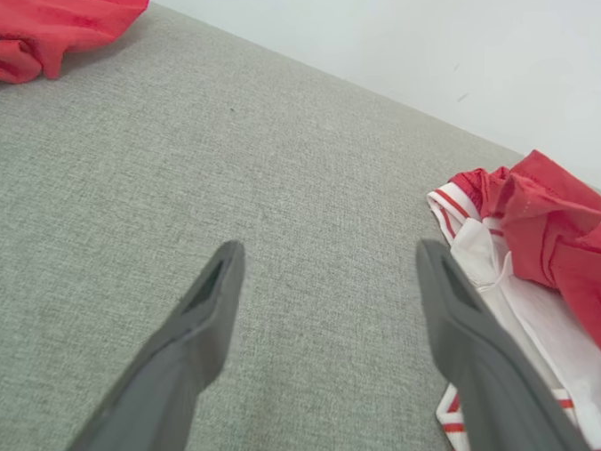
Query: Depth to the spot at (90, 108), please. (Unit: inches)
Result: about 8.9 inches
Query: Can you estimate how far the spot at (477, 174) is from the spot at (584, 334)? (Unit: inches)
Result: about 4.3 inches
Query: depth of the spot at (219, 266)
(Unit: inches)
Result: about 3.8 inches
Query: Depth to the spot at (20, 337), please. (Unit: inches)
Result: about 5.6 inches
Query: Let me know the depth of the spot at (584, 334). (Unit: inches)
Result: about 8.4 inches
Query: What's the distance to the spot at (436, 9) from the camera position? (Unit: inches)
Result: about 22.0 inches
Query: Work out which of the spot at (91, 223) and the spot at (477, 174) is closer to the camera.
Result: the spot at (91, 223)
